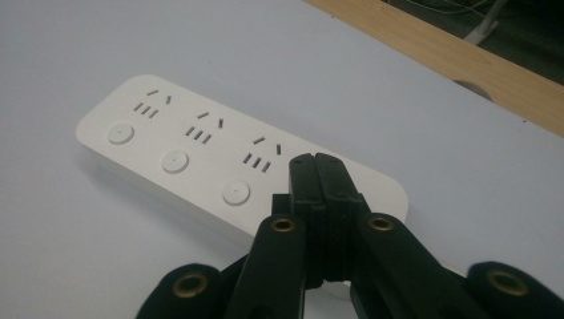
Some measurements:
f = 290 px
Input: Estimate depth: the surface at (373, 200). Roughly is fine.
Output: 16 centimeters
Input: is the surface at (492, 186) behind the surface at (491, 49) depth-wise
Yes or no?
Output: no
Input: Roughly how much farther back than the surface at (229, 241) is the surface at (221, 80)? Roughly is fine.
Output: 7 centimeters
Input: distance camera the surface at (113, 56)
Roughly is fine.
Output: 26 centimeters
